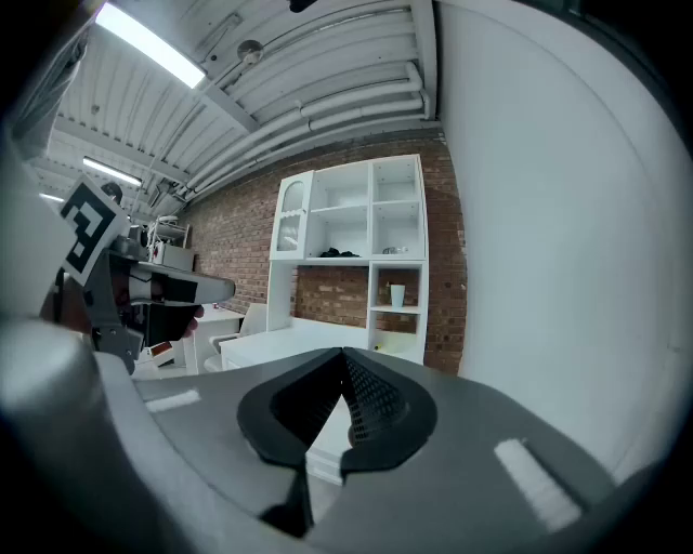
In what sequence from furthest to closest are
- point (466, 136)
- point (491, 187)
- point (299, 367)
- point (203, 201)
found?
point (203, 201), point (466, 136), point (491, 187), point (299, 367)

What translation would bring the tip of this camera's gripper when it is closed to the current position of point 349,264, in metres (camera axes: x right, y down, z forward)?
(0.014, -0.090, 0.944)

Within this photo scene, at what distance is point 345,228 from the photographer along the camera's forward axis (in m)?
1.178

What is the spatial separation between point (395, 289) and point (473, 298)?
0.505 m

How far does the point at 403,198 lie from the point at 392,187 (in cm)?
11.8

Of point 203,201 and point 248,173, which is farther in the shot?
point 203,201

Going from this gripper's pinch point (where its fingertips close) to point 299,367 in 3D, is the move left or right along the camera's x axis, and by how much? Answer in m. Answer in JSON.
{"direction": "left", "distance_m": 0.021}

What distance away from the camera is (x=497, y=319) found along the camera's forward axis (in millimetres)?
585

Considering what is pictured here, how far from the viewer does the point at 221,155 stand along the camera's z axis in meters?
1.375

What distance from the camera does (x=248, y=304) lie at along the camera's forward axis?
1.535 meters

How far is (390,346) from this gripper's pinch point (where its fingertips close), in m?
0.894

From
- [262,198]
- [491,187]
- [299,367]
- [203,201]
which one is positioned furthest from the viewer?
[203,201]

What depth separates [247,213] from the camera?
5.538 ft

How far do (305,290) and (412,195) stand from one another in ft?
3.557

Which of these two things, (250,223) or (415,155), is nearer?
(415,155)

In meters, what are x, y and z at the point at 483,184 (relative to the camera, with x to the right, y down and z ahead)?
(0.715, -0.453, 0.658)

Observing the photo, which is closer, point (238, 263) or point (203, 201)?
point (238, 263)

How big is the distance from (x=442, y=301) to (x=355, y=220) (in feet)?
2.639

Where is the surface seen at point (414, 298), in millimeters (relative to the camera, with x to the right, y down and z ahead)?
(441, 187, 1040)

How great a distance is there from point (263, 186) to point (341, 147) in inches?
38.56

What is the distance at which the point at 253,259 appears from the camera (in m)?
1.568

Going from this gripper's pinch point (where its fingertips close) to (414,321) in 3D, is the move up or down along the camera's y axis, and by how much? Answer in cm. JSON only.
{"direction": "down", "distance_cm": 29.4}

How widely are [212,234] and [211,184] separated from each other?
763 millimetres

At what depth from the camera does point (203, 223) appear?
207.6 cm

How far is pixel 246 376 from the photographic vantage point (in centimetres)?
6.3

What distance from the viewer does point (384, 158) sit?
2.876 feet

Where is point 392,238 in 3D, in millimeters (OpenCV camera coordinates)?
(294, -210, 1054)
